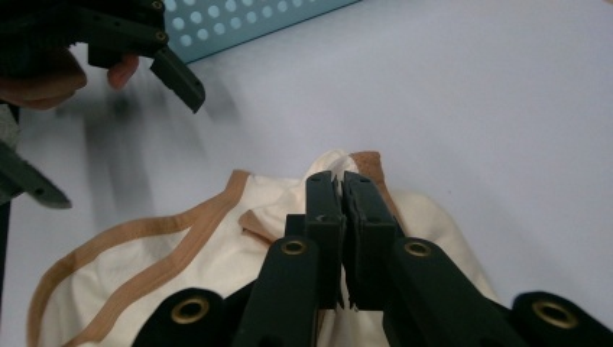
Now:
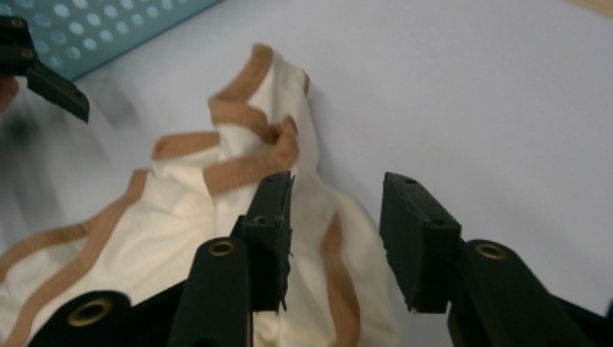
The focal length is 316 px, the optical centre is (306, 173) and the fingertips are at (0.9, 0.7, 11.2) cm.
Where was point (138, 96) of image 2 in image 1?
[239, 92]
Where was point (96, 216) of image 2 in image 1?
[189, 211]
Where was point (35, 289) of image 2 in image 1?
[126, 280]
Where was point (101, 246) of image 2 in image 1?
[199, 247]
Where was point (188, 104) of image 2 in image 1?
[290, 109]
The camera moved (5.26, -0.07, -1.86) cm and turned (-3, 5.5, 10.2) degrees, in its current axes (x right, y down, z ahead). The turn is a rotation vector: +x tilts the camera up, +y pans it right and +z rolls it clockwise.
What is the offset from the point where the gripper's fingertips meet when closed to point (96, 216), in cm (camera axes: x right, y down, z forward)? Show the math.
In image 1: (189, 211)
Lens distortion: small
Corrected for the turn = (189, 211) rotated by (3, -5.5, -10.2) degrees = (162, 219)
Disparity in x = 162 - 96 = 66 px
Pixels from centre = 162 - 306 = -144 px
Depth = (focal length × move right - pixels from centre × move ahead) / disparity = (316 × 5.26 - (-144) × (-1.86)) / 66 = (1662.16 - 267.84) / 66 = 1394.32 / 66 = 21.1 cm
Right of the camera ≈ -14.2 cm
Down from the camera ≈ 2.9 cm
Offset = (right, down, depth) - fingertips = (-14.2, 2.9, 21.1) - (0.9, 0.7, 11.2) = (-15.1, 2.2, 9.9) cm
Would closing now pinch that exact spot? no
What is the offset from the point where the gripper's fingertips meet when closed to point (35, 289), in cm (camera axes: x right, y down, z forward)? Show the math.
In image 1: (126, 280)
Lens distortion: small
Corrected for the turn = (126, 280) rotated by (3, -5.5, -10.2) degrees = (109, 301)
Disparity in x = 109 - 35 = 74 px
Pixels from centre = 109 - 306 = -197 px
Depth = (focal length × move right - pixels from centre × move ahead) / disparity = (316 × 5.26 - (-197) × (-1.86)) / 74 = (1662.16 - 366.42) / 74 = 1295.74 / 74 = 17.5 cm
Right of the camera ≈ -15.2 cm
Down from the camera ≈ 6.5 cm
Offset = (right, down, depth) - fingertips = (-15.2, 6.5, 17.5) - (0.9, 0.7, 11.2) = (-16.1, 5.8, 6.3) cm
Would closing now pinch that exact spot? no
